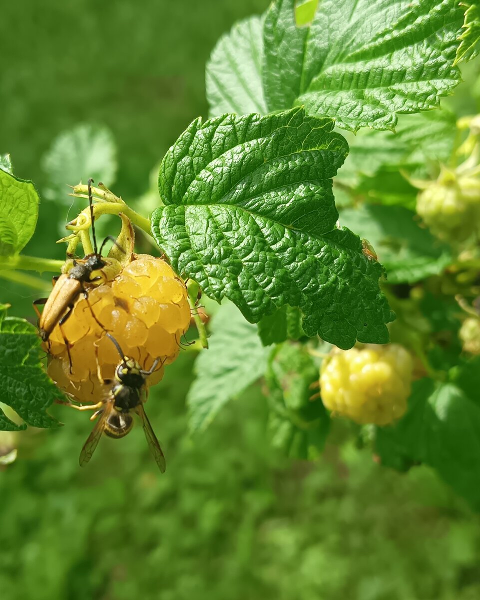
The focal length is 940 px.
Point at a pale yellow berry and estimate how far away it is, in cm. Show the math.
Pixel: (368, 383)
Edges: (320, 387), (411, 380)
Apparent size = sqrt((411 - 320)^2 + (387 - 380)^2) = 91 px
Real size: about 1.5 cm
Depth = focal length * real size / apparent size = 940 * 1.5 / 91 = 15.5 cm
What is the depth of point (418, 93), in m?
0.127
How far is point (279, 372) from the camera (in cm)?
17.2
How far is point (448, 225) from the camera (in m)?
0.160
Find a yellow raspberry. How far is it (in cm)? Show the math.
Pixel: (128, 320)
Edges: (56, 381), (180, 278)
Apparent size = sqrt((180 - 56)^2 + (381 - 278)^2) = 161 px
Real size: about 2.0 cm
Depth = focal length * real size / apparent size = 940 * 2.0 / 161 = 11.7 cm
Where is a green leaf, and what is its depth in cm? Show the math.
Pixel: (268, 224)
Edges: (186, 132), (376, 342)
Apparent size = sqrt((376 - 186)^2 + (342 - 132)^2) = 283 px
Real size: about 3.7 cm
Depth = focal length * real size / apparent size = 940 * 3.7 / 283 = 12.3 cm
